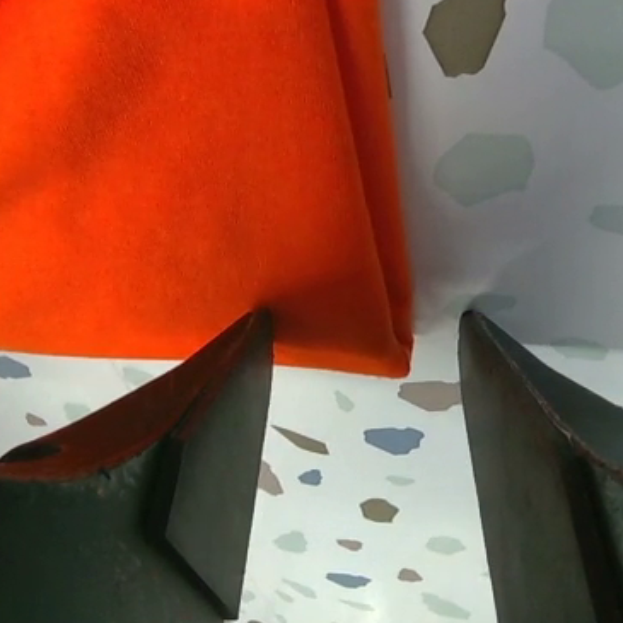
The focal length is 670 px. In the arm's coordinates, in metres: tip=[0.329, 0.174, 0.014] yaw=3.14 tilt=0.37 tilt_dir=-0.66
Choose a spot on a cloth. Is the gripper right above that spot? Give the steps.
Cloth: pixel (101, 108)
Where the gripper would land: (364, 328)
Error right in the image: about -0.045 m
Error up in the image: about 0.052 m
Image right, in the arm's axes = (cos(yaw), sin(yaw)) = (cos(3.14), sin(3.14)) = (-1.000, 0.002)
Image up, in the arm's axes = (-sin(yaw), cos(yaw)) = (-0.002, -1.000)
Move = error right * image right + error up * image up = -0.045 * (-1.000, 0.002) + 0.052 * (-0.002, -1.000) = (0.045, -0.052) m
Target = tip + move = (0.329, 0.174) + (0.045, -0.052) = (0.374, 0.122) m
Length of the move = sqrt(0.045^2 + (-0.052)^2) = 0.069 m
Lined up (within 0.02 m)? 0.069 >= 0.02, so no
